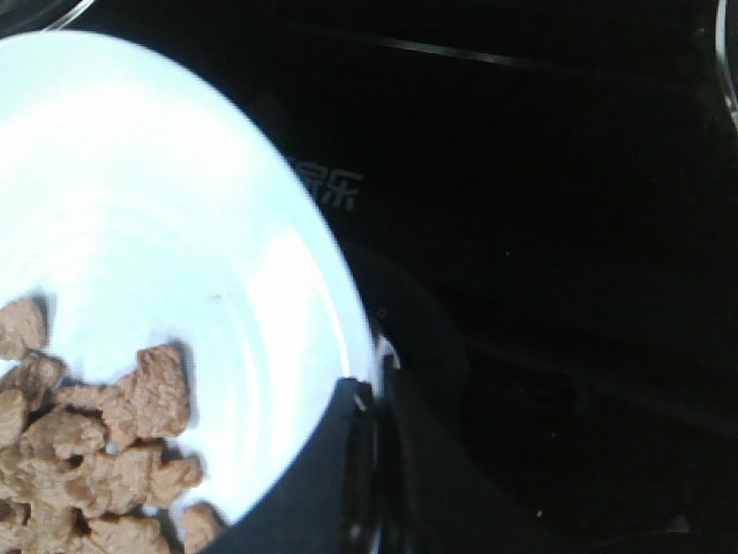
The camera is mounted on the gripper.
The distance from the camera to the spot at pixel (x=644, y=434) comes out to 0.176 metres.
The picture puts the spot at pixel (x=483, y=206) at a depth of 0.205 metres.
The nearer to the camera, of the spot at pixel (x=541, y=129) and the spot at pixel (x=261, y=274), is the spot at pixel (x=261, y=274).
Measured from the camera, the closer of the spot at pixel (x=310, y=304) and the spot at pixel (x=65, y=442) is the spot at pixel (x=310, y=304).
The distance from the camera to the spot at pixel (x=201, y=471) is 0.142 metres.
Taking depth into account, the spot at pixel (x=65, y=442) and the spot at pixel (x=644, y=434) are 0.165 metres apart.
